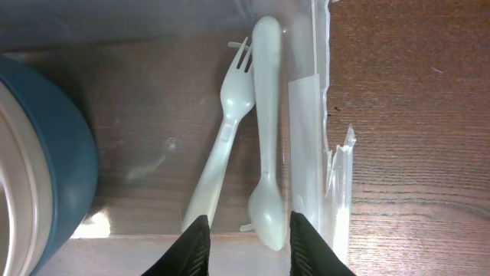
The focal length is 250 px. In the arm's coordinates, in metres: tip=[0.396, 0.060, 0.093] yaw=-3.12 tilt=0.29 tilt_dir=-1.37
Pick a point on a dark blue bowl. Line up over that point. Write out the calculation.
Dark blue bowl: pixel (58, 123)
Going straight down, the gripper lands at: (250, 164)
Offset right in the image ≈ -0.113 m
Offset up in the image ≈ 0.034 m
Image right, in the arm's axes = (cos(yaw), sin(yaw)) = (cos(-3.12), sin(-3.12)) = (-1.000, -0.022)
Image up, in the arm's axes = (-sin(yaw), cos(yaw)) = (0.022, -1.000)
Move = offset right × image right + offset up × image up = -0.113 × (-1.000, -0.022) + 0.034 × (0.022, -1.000) = (0.114, -0.032) m
New position = tip + move = (0.396, 0.060) + (0.114, -0.032) = (0.510, 0.028) m
Length of the move = √(0.114² + (-0.032)²) = 0.118 m
Lined up to begin with (within 0.02 m)? 0.118 ≥ 0.02, so no
